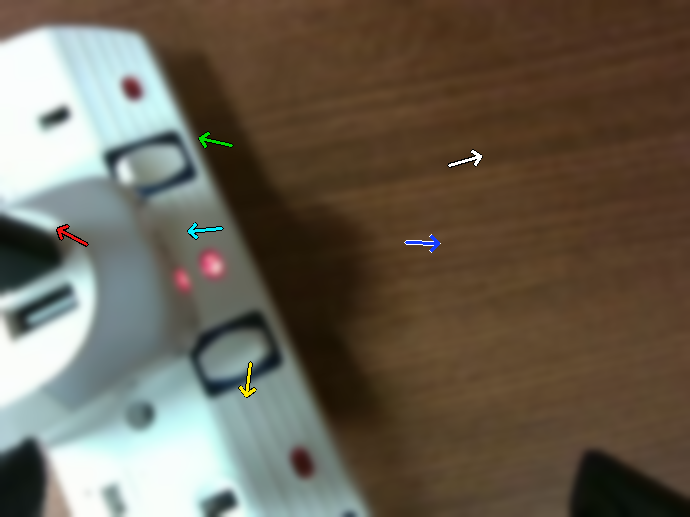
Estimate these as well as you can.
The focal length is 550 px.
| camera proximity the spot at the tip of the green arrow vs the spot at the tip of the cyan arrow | The spot at the tip of the cyan arrow |
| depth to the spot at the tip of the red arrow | 4.0 inches |
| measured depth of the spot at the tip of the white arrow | 6.4 inches |
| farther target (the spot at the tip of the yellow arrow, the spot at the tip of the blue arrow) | The spot at the tip of the blue arrow |
